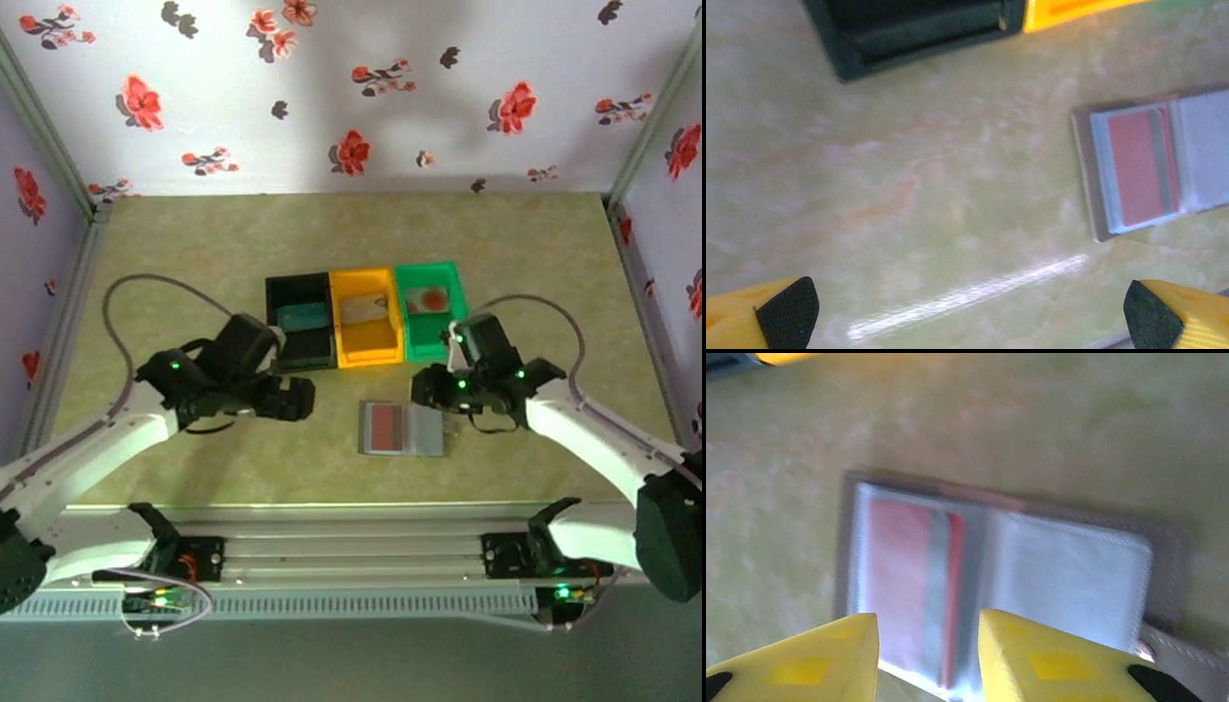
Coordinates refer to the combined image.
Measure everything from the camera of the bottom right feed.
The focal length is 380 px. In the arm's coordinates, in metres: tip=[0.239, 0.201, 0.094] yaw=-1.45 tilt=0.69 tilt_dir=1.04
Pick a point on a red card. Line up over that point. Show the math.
Red card: pixel (901, 569)
Spot straight below the gripper: (1025, 563)
Gap right in the image ≈ -0.062 m
Gap up in the image ≈ -0.011 m
Image right, in the arm's axes = (cos(yaw), sin(yaw)) = (cos(-1.45), sin(-1.45)) = (0.121, -0.993)
Image up, in the arm's axes = (-sin(yaw), cos(yaw)) = (0.993, 0.121)
Move = gap right * image right + gap up * image up = -0.062 * (0.121, -0.993) + (-0.011) * (0.993, 0.121) = (-0.018, 0.060) m
Target = tip + move = (0.239, 0.201) + (-0.018, 0.060) = (0.221, 0.261) m
Length of the move = sqrt((-0.018)^2 + 0.060^2) = 0.063 m
Lined up before the move (within 0.02 m)? 0.063 >= 0.02, so no
